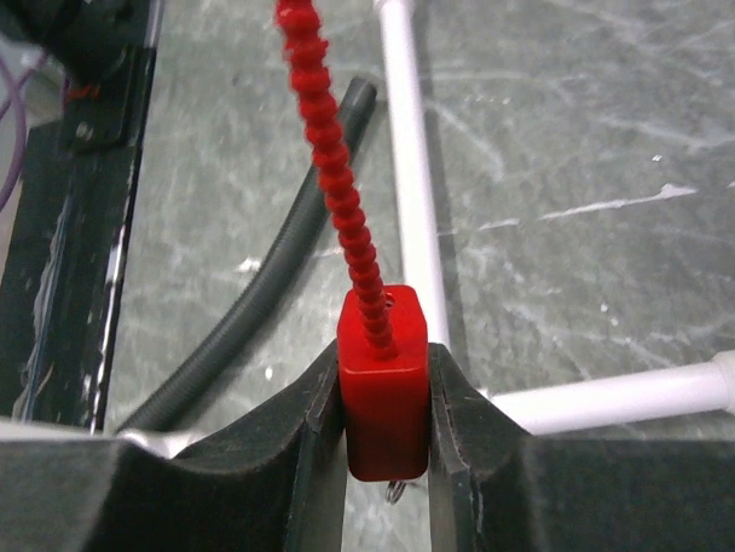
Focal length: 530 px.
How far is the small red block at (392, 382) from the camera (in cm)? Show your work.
Actual size ≈ 1.8 cm
Opposite edges: (340, 385), (428, 381)
Size in the image = √((428 - 340)² + (385 - 381)²) = 88 px
Depth = focal length × actual size / size in the image = 530 × 1.8 / 88 = 10.8 cm
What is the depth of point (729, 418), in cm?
28.8
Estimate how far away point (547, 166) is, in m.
0.367
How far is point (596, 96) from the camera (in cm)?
37.6
